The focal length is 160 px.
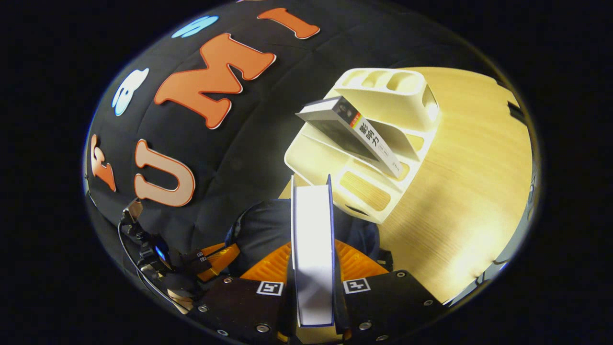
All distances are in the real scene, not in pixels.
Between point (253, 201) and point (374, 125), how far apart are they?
52.4 centimetres

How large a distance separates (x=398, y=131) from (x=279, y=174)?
46.2 cm

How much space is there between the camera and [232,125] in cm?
41.0

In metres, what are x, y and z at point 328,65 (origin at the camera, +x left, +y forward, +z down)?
(-0.082, 0.431, -0.472)

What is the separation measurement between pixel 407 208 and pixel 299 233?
0.895ft

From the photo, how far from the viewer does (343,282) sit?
0.210 feet

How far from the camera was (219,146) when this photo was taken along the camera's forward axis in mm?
421

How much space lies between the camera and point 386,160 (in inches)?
10.27

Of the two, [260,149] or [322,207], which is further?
[260,149]

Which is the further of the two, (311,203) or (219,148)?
(219,148)

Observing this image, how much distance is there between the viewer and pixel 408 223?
258 millimetres

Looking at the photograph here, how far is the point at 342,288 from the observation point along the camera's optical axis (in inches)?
2.44

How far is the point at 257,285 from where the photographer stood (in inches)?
2.42

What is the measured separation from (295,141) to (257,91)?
233mm

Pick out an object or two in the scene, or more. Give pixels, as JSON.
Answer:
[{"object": "cream bookshelf", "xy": [383, 86]}]

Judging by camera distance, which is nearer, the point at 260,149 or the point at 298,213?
the point at 298,213

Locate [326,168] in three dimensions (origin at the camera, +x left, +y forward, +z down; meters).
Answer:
(-0.055, 0.426, -0.025)

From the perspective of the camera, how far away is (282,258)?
10.7cm
